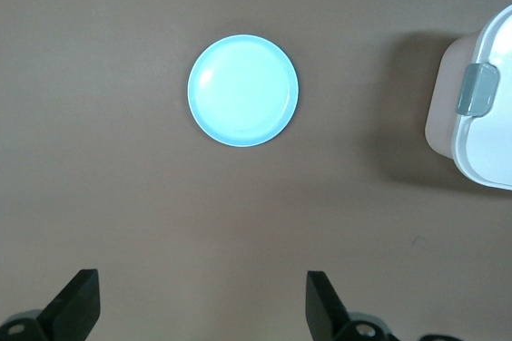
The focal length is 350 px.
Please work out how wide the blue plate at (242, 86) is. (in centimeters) 18.5 cm
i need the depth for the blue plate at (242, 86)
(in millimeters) 600 mm
